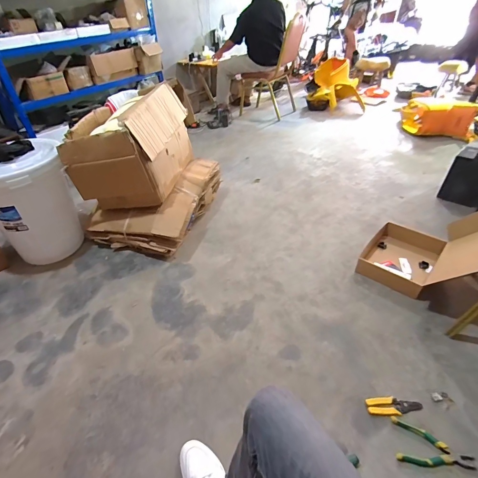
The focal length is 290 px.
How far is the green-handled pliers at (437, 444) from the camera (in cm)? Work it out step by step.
Edge pixels: (391, 419), (474, 458)
True size parallel to the image plane ≈ 26.6 cm
Size in the image = √((474 − 391)² + (458 − 419)²) = 92 px
Distance = focal length × true size / size in the image = 290 × 26.6 / 92 = 83.8 cm
